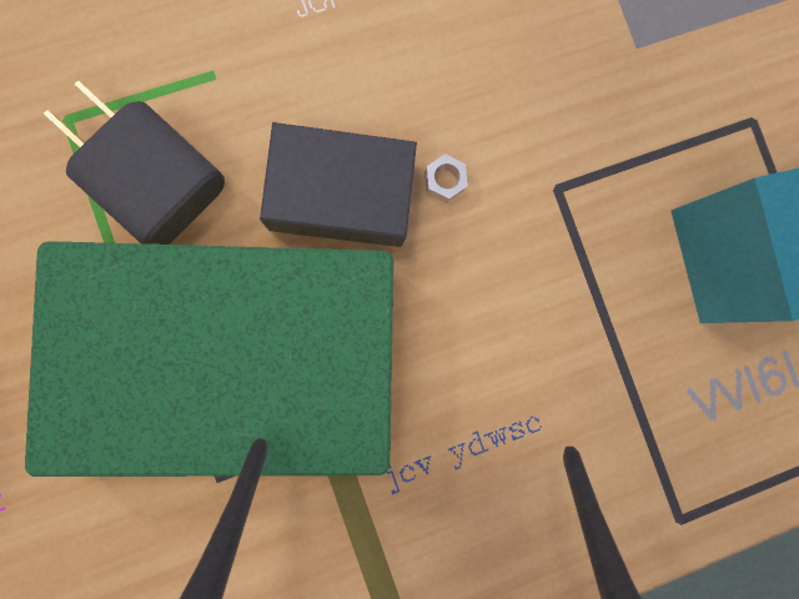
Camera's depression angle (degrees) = 84
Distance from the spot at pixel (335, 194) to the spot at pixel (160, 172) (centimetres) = 5.1
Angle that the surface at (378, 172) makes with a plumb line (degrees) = 90
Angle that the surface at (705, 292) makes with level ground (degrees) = 90
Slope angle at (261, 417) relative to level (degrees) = 0
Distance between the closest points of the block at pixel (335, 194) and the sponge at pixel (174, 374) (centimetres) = 0.6
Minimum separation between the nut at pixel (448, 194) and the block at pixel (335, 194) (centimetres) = 0.5
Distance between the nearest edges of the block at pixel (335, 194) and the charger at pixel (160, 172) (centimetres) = 1.5
